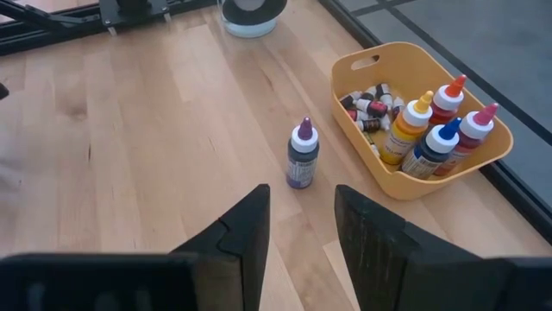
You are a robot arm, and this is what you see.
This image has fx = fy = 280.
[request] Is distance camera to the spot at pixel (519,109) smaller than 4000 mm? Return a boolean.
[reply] true
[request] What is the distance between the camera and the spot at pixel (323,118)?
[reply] The camera is 425 mm from the spot at pixel (323,118).
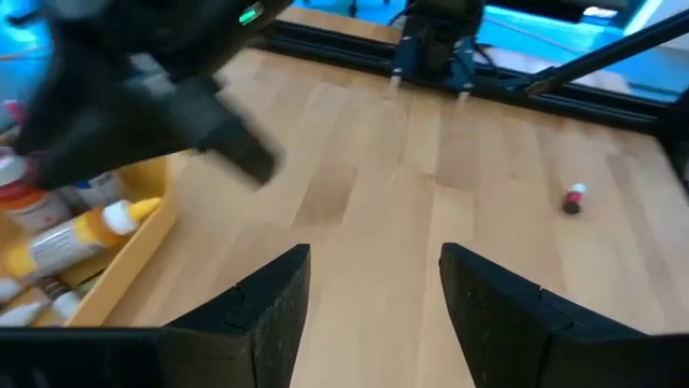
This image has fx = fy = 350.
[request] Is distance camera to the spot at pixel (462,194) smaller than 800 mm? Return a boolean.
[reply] true
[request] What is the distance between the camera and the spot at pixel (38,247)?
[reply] The camera is 275 mm from the spot at pixel (38,247).
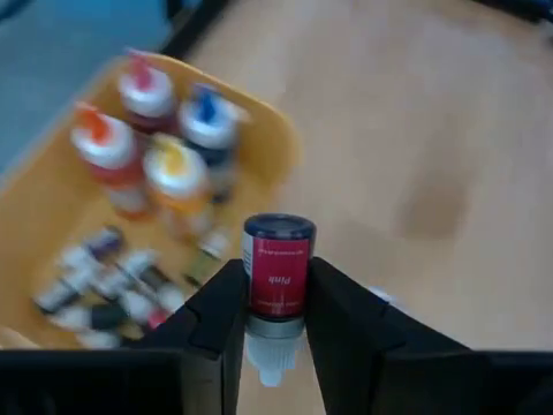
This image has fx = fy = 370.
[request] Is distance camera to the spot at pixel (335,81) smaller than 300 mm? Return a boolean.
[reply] false
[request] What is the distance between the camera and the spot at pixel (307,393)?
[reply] The camera is 256 mm from the spot at pixel (307,393).
